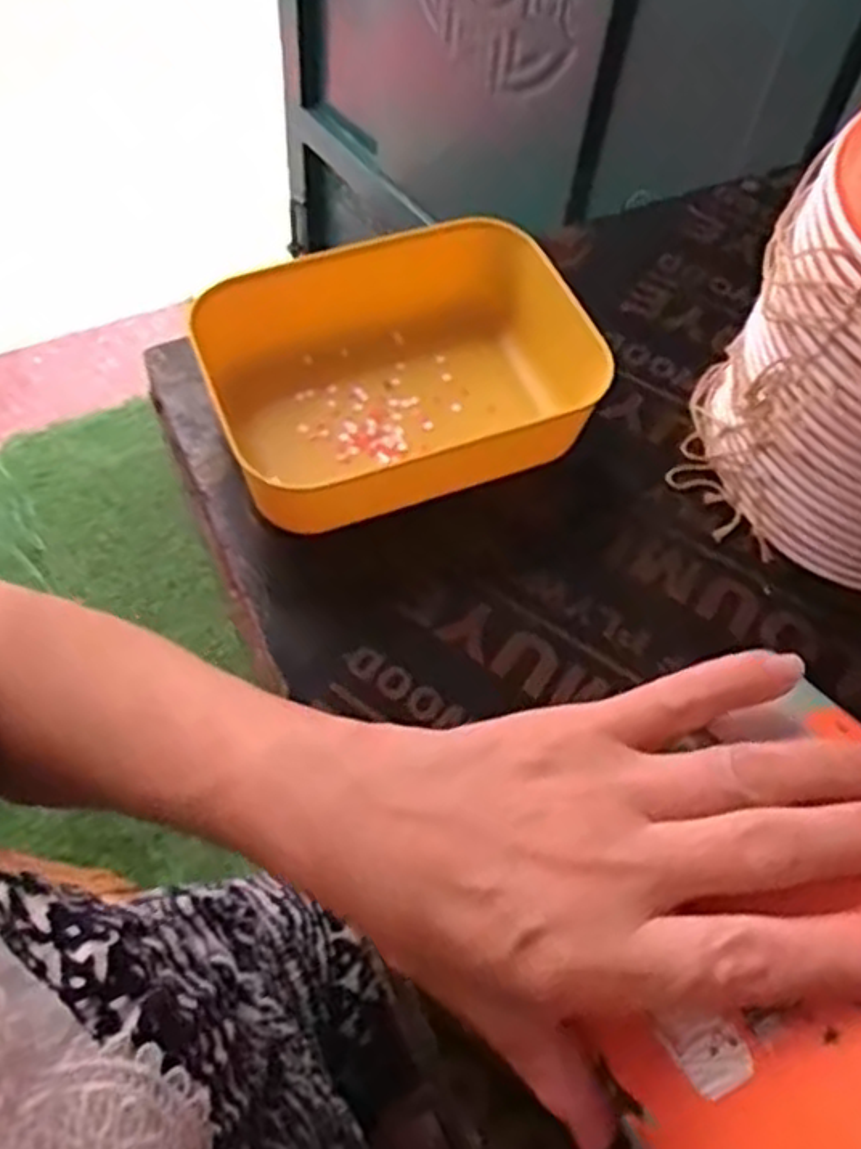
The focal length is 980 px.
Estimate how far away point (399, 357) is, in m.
0.472
